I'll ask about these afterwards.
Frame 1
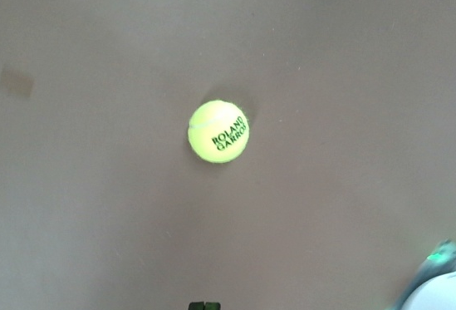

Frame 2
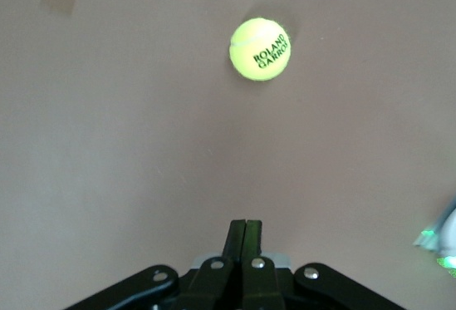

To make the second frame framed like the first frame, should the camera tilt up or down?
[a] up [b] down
a
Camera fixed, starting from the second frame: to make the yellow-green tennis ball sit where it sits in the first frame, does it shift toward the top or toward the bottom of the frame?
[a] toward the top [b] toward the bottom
b
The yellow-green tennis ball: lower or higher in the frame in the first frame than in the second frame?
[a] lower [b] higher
a
